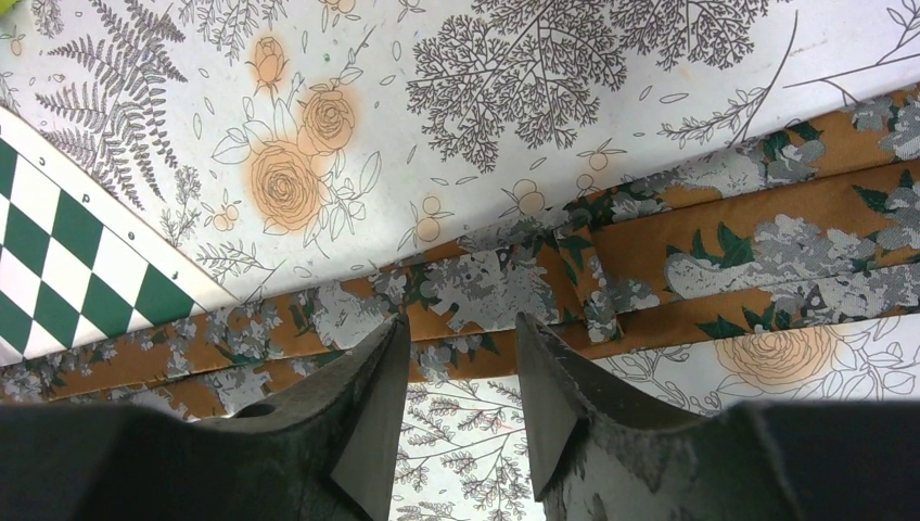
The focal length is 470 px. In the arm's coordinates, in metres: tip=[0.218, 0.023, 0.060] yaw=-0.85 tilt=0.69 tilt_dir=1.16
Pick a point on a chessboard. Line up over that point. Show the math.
Chessboard: at (97, 279)
Where the gripper would land: (497, 286)
Offset right in the picture ≈ -0.263 m
Offset up in the picture ≈ -0.025 m
Picture right, in the arm's axes = (cos(yaw), sin(yaw)) = (cos(-0.85), sin(-0.85)) = (0.660, -0.751)
Picture up, in the arm's axes = (-sin(yaw), cos(yaw)) = (0.751, 0.660)
Move = offset right · picture right + offset up · picture up = -0.263 · (0.660, -0.751) + (-0.025) · (0.751, 0.660) = (-0.192, 0.181) m
Goal = tip + move = (0.218, 0.023) + (-0.192, 0.181) = (0.026, 0.204) m
Distance to move = √((-0.192)² + 0.181²) = 0.264 m
Lined up to begin with (within 0.02 m)? 0.264 ≥ 0.02, so no
